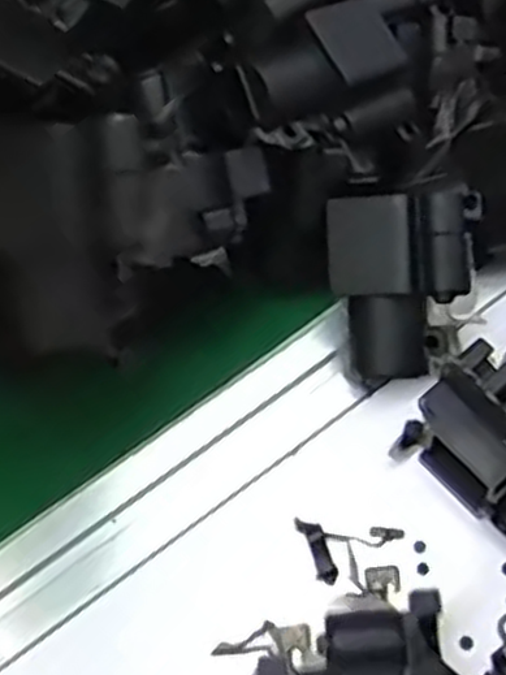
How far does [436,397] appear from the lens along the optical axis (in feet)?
1.165

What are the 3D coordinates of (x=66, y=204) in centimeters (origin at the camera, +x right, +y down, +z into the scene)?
(-5.5, -4.0, 28.8)

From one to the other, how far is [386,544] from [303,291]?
111mm

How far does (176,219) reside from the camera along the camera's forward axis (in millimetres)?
359

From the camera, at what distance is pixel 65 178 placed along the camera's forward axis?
286 mm

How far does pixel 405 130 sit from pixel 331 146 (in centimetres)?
3.9

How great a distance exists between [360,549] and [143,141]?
0.178 meters

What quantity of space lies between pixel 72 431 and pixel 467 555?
0.171 meters

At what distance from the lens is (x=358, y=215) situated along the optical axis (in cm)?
36.6

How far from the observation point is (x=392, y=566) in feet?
1.200

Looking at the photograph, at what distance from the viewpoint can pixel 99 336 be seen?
1.036 feet

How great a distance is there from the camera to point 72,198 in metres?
0.288

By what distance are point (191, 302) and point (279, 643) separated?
14.4 centimetres

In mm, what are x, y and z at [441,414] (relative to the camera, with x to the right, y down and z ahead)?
(71, 28, 353)

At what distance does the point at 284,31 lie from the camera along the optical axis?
1.153 ft

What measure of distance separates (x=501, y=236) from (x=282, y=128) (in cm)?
11.9

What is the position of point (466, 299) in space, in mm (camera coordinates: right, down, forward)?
(84, -15, 369)

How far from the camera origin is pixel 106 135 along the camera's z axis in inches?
11.35
